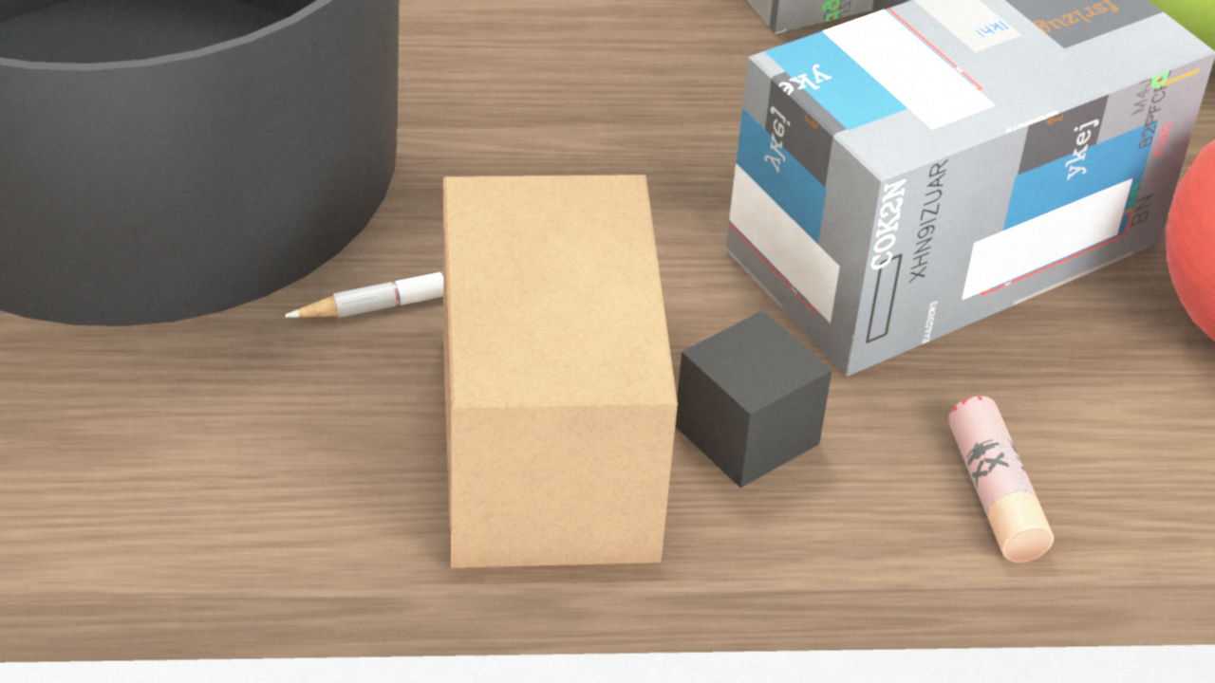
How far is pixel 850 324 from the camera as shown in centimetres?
64.0

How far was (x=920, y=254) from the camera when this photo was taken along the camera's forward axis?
632 mm

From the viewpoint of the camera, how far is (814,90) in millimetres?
626

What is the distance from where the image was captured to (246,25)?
2.475 ft

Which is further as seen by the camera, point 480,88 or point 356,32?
point 480,88

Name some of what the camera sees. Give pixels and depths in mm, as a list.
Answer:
- cube (752,397): 603 mm

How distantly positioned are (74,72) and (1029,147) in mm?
262

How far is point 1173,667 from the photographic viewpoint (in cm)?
141.0

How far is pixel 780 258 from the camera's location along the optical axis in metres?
0.66

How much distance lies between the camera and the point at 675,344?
0.66 m

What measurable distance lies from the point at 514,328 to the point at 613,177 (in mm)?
67

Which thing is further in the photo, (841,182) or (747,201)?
(747,201)

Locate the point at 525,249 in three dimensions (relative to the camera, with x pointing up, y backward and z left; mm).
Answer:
(24, -592, 22)

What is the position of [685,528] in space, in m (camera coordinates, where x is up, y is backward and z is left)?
(-0.051, -0.607, -0.021)

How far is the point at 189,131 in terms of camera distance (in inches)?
23.92

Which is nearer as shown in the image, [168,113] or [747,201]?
[168,113]

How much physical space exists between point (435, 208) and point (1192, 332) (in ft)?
0.77

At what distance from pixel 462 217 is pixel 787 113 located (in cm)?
9.9
